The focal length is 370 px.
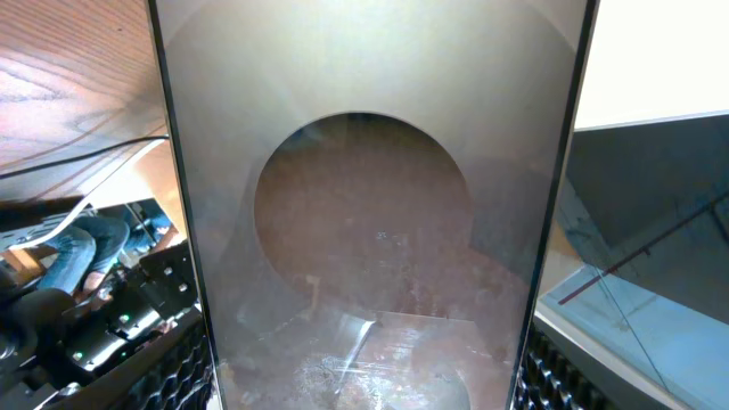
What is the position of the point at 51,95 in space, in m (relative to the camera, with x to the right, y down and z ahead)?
(-0.252, -0.088, 0.291)

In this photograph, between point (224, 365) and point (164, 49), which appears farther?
point (224, 365)

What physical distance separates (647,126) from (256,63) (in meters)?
0.735

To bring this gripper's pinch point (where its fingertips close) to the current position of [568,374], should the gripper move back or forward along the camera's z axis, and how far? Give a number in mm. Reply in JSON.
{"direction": "back", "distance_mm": 19}

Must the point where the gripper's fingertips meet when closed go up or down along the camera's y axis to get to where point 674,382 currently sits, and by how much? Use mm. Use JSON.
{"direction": "down", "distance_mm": 643}

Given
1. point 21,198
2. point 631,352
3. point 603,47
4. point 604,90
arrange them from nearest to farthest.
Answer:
1. point 21,198
2. point 603,47
3. point 604,90
4. point 631,352

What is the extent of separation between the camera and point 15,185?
1.282 feet

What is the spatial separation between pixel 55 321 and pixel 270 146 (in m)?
0.449

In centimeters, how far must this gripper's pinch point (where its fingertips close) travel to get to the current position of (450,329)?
2.2

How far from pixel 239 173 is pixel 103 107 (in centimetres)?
37.3

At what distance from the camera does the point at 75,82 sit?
0.970 ft

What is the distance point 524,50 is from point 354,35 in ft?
0.112

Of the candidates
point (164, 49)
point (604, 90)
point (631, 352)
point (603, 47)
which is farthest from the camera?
point (631, 352)

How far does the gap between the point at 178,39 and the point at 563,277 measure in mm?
1080

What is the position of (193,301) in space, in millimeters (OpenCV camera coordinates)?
(-173, 95, 364)

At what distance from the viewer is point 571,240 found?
97.2 centimetres

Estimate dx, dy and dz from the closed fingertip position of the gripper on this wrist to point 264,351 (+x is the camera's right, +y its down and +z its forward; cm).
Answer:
(-2.6, 0.4, 0.0)

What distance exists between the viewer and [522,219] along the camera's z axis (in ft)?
0.279

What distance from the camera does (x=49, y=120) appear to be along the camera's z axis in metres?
0.322

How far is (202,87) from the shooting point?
0.245ft

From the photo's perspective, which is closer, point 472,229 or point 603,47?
point 472,229

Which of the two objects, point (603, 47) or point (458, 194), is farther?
point (603, 47)

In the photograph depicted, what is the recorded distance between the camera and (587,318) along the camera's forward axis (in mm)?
1735

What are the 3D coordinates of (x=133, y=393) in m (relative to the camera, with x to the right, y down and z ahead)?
(-0.043, 0.034, 0.067)

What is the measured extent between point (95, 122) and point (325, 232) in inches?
16.02

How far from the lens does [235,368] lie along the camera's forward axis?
9.7cm

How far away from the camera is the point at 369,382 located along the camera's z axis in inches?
3.86
